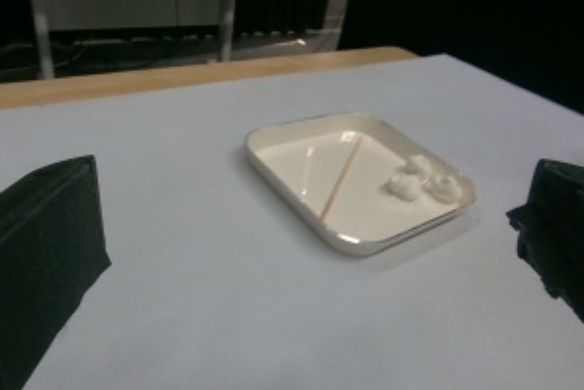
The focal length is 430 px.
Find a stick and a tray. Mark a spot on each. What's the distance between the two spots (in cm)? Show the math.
Stick: at (341, 177), depth ≈ 35.3 cm
Tray: at (277, 134), depth ≈ 37.7 cm
Gap in the image plane ≈ 6.5 cm
Depth gap = 37.7 − 35.3 = 2.4 cm
Distance = √(gap in the image plane² + depth gap²) = √(6.5² + 2.4²) = 6.9 cm
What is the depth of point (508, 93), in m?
0.581
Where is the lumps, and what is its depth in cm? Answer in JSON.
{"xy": [408, 185], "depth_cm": 33.8}
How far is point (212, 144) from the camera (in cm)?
37.0
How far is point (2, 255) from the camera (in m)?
0.059
